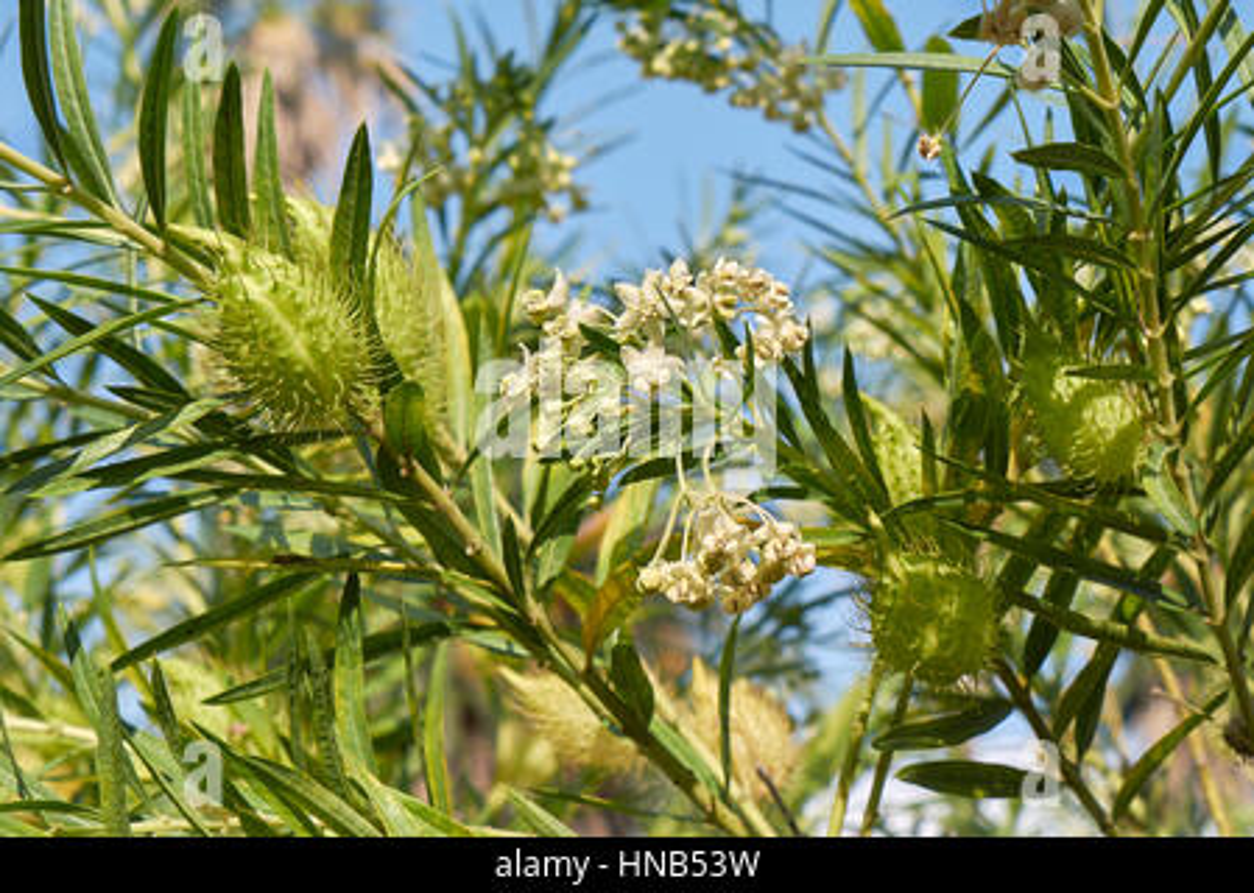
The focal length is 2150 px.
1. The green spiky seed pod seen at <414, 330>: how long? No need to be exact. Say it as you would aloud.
Six centimetres
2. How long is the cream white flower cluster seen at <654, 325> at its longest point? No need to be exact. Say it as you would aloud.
Seven centimetres
